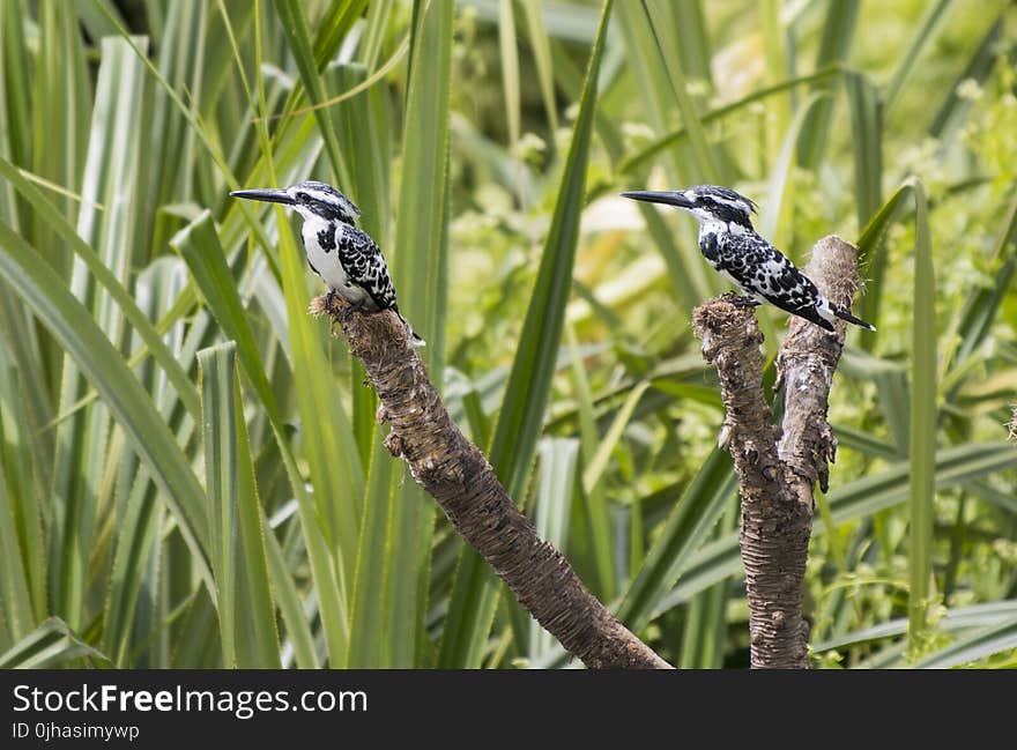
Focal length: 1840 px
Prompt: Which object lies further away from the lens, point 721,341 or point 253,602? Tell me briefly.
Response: Point 253,602 is the farther one.

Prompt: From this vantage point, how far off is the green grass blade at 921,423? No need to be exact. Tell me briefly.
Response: The camera is 6ft from the green grass blade at 921,423.

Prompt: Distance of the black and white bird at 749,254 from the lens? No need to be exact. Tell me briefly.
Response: Looks like 5ft.

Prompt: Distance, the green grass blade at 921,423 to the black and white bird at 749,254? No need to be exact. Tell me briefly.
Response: 1ft

